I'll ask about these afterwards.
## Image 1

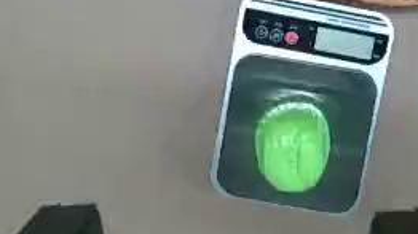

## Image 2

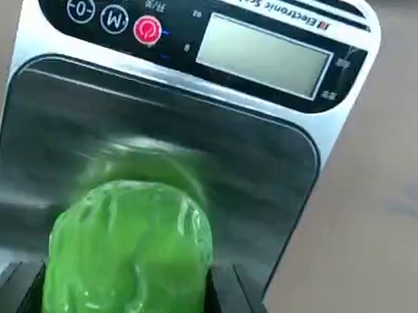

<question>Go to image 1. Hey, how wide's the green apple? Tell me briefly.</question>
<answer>Looks like 6.3 centimetres.</answer>
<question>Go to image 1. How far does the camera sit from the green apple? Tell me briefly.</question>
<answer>Approximately 51.7 centimetres.</answer>
